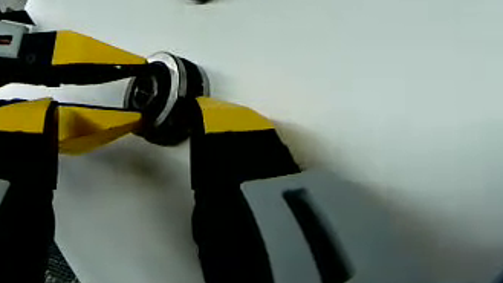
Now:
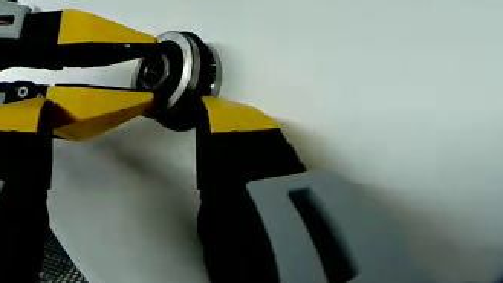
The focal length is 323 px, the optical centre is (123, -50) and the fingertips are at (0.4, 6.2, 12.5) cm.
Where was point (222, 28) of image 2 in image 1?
[212, 47]
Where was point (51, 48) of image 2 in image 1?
[46, 67]
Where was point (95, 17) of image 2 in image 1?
[88, 38]
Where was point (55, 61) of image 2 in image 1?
[52, 79]
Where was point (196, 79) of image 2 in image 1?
[184, 96]
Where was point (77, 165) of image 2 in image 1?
[75, 176]
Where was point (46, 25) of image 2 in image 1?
[42, 45]
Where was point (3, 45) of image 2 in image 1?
[3, 63]
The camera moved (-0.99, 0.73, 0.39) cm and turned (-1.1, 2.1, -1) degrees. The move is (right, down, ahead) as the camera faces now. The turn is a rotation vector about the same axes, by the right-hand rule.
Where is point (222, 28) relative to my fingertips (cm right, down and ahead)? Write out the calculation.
Match in image 1: (212, 47)
Lens distortion: small
Without the rotation = (212, 47) rotated by (1.1, -2.1, 1) degrees = (197, 41)
Parallax in x = 197 - 222 = -25 px
Pixels from centre = 197 - 123 = 74 px
Depth = (focal length · move right - pixels from centre · move ahead) / parallax = (323 · (-0.99) - 74 · 0.39) / (-25) = (-319.77 - 28.86) / (-25) = -348.63 / (-25) = 13.9 cm
Right of the camera ≈ 4.5 cm
Down from the camera ≈ 3.5 cm
Offset = (right, down, depth) - fingertips = (4.5, 3.5, 13.9) - (0.4, 6.2, 12.5) = (4.1, -2.7, 1.4) cm
Is that point where the fingertips would close? no
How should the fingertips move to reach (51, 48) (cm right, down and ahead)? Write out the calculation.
Match in image 1: (46, 67)
Lens distortion: too large to triangulate
Depth by eye ≈ 14.5 cm
Right of the camera ≈ -3.4 cm
Down from the camera ≈ 4.6 cm
Offset = (right, down, depth) - fingertips = (-3.4, 4.6, 14.5) - (0.4, 6.2, 12.5) = (-3.8, -1.6, 2.0) cm
Is that point where the fingertips would close? no
